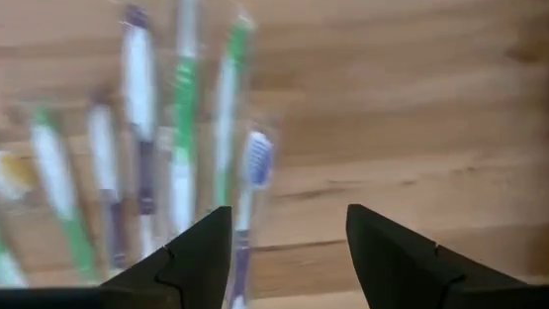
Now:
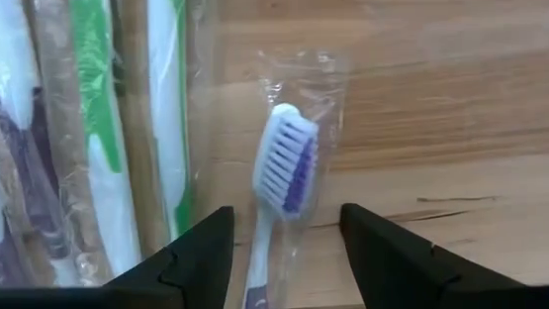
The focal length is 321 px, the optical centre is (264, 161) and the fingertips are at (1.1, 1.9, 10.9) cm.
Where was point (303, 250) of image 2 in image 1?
[269, 209]
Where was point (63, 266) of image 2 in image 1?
[147, 220]
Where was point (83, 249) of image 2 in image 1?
[162, 210]
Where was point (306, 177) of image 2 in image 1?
[268, 168]
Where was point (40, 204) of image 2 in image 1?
[146, 184]
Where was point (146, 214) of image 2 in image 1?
[205, 184]
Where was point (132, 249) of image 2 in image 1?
[190, 210]
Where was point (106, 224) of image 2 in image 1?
[177, 195]
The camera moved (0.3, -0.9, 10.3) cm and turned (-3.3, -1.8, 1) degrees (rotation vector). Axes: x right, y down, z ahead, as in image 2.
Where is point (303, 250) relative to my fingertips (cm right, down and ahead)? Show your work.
Same point in image 1: (269, 209)
Lens distortion: small
Without the rotation = (269, 209) rotated by (3.3, 1.8, -1) degrees = (280, 190)
Parallax in y = 190 - 250 = -60 px
Pixels from centre = 190 - 161 = 29 px
Depth = (focal length * move down - pixels from centre * move ahead) / parallax = (321 * (-0.9) - 29 * 10.3) / (-60) = (-288.9 - 298.7) / (-60) = -587.6 / (-60) = 9.8 cm
Right of the camera = (x - centre x) * depth / focal length = (303 - 264) * 9.8 / 321 = 1.2 cm
Down from the camera = (y - centre y) * depth / focal length = (250 - 161) * 9.8 / 321 = 2.7 cm
Offset = (right, down, depth) - fingertips = (1.2, 2.7, 9.8) - (1.1, 1.9, 10.9) = (0.1, 0.8, -1.1) cm
Between the fingers? yes
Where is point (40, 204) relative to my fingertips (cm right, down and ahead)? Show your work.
Same point in image 1: (146, 184)
Lens distortion: small
Without the rotation = (146, 184) rotated by (3.3, 1.8, -1) degrees = (158, 167)
Parallax in x = 158 - 40 = 118 px
Pixels from centre = 158 - 264 = -106 px
Depth = (focal length * move right - pixels from centre * move ahead) / parallax = (321 * 0.3 - (-106) * 10.3) / 118 = (96.3 - (-1091.8)) / 118 = 1188.1 / 118 = 10.1 cm
Right of the camera ≈ -7.2 cm
Down from the camera ≈ 1.4 cm
Offset = (right, down, depth) - fingertips = (-7.2, 1.4, 10.1) - (1.1, 1.9, 10.9) = (-8.3, -0.5, -0.8) cm
Between the fingers? no
